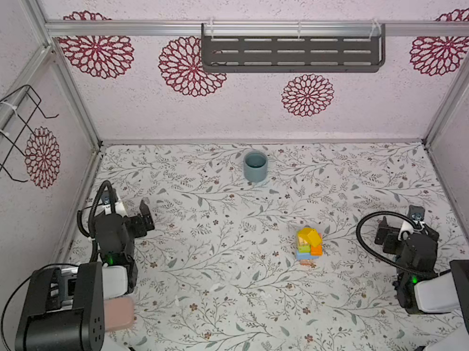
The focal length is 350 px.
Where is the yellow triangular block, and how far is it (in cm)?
(310, 236), 88.3 cm
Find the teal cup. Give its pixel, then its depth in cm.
(255, 164), 111.6 cm
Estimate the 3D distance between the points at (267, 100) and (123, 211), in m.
0.59
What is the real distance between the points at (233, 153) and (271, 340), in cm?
61.6
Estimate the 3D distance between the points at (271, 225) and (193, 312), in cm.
32.1
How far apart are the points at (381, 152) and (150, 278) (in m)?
0.85
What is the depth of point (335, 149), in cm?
122.4
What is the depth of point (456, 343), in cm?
57.0
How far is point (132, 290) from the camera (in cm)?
72.6
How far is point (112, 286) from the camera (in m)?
0.63
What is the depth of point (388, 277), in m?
0.92
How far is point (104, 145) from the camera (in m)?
1.26
